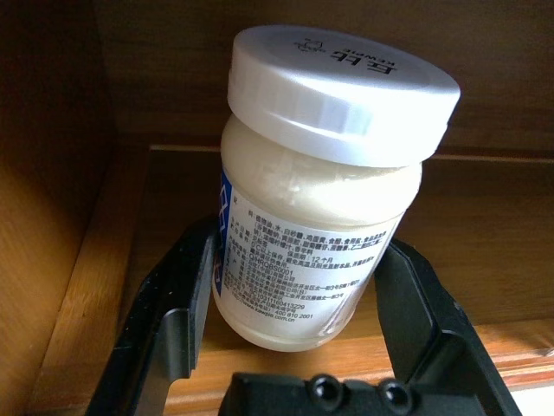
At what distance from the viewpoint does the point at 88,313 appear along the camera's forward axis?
0.13 m

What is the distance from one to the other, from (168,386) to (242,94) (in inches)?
2.51

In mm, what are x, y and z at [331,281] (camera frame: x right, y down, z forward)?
(14, 18, 87)

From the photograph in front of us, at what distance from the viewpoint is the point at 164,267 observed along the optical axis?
3.15 inches

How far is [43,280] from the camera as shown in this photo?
0.381 feet

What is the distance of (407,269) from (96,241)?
135 millimetres

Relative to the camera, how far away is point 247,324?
103 mm

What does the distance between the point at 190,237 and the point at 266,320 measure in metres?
0.03

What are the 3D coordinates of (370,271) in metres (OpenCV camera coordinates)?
(0.025, 0.017, 0.093)

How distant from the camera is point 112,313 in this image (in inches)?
5.05

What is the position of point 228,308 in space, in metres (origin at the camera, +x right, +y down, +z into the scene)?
(-0.015, 0.031, 0.106)

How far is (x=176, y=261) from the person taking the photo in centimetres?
8.2

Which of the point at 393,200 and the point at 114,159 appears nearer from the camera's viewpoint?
the point at 393,200

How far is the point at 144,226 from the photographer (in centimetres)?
16.9

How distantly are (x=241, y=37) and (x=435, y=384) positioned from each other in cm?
9.0

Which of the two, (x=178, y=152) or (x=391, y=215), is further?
(x=178, y=152)

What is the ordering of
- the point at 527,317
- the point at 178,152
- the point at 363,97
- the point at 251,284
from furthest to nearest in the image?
1. the point at 178,152
2. the point at 527,317
3. the point at 251,284
4. the point at 363,97

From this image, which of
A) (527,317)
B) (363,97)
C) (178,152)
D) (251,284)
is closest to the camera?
(363,97)

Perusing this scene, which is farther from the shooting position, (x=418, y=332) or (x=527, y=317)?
(x=527, y=317)

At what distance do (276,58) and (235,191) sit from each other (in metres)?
0.03

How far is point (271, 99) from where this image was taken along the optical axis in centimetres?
6.5

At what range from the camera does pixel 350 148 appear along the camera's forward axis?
0.214 feet

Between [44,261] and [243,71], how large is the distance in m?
0.10
